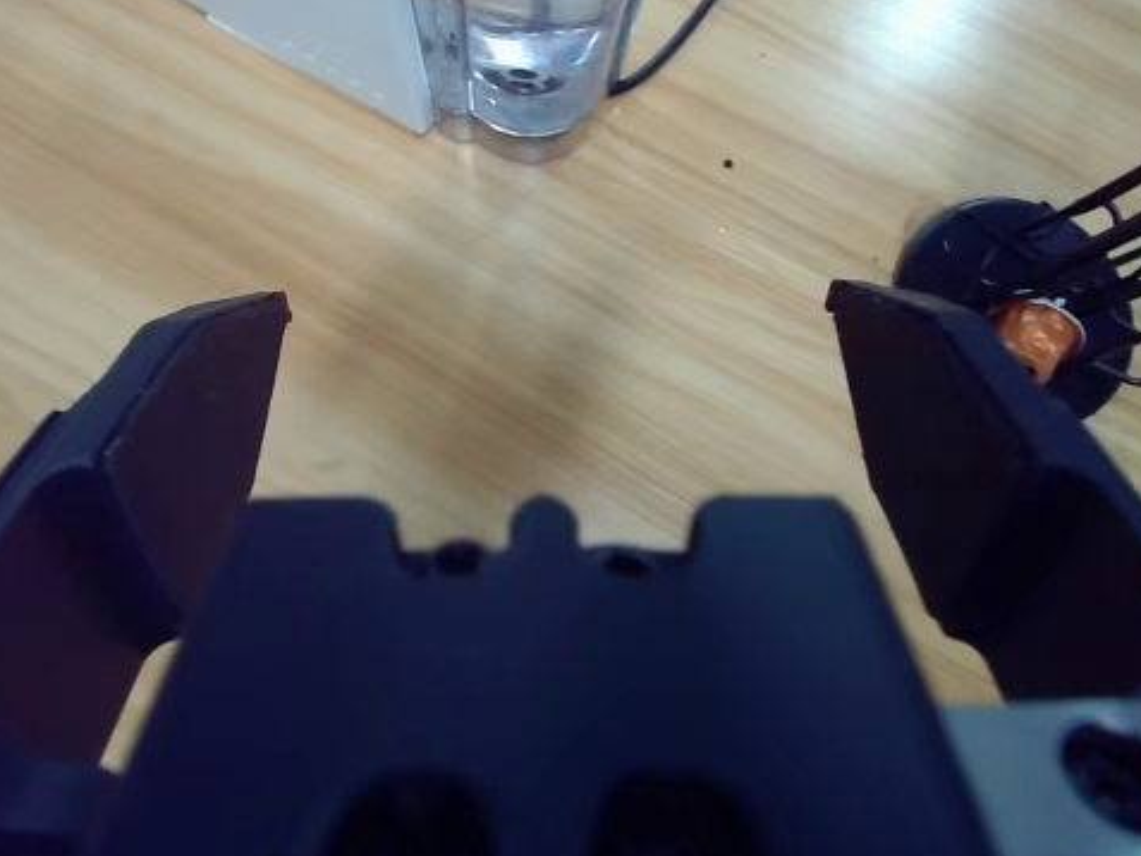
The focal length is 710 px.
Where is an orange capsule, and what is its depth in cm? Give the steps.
Position in the image: (1044, 335)
Edge pixels: (1011, 304), (1066, 359)
Size in the image = √((1066 − 1011)² + (359 − 304)²) = 78 px
Physical size ≈ 3.0 cm
Distance from the camera = focal length × physical size ÷ size in the image = 710 × 3.0 ÷ 78 = 27.3 cm
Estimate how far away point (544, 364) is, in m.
0.317
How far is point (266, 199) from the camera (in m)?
0.328
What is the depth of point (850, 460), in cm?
31.4
